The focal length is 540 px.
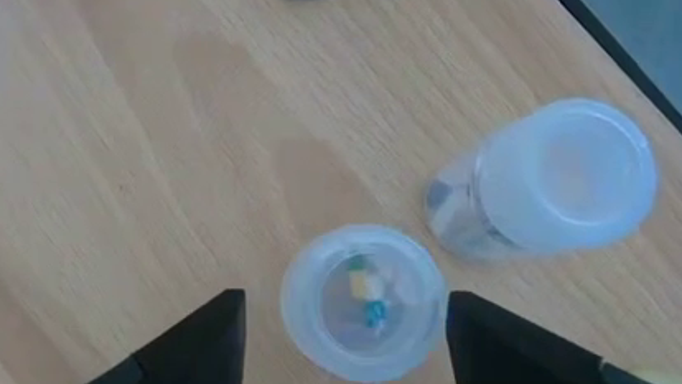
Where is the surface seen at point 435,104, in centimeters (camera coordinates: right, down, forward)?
(3.0, -2.7, 17.4)

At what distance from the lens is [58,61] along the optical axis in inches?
6.39

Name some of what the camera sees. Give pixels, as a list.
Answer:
- clear-capped bottle [364,304]

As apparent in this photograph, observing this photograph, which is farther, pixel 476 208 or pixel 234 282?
pixel 234 282

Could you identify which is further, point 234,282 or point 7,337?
point 7,337

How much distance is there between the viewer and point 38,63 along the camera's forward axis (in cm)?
16.1

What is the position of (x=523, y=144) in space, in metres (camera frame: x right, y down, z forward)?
(0.039, -0.010, 0.119)

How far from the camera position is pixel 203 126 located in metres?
0.16

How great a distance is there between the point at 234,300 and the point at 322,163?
0.253 ft

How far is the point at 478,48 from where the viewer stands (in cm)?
17.8

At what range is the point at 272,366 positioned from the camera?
0.15 m

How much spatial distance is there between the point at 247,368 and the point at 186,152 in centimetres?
6.8

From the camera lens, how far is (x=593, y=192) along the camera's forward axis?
0.366ft

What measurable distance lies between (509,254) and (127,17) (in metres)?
0.14

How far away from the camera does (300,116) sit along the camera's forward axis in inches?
6.63

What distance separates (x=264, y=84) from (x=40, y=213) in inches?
3.15

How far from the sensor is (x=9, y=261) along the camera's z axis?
151 mm

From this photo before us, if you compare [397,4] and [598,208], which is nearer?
[598,208]
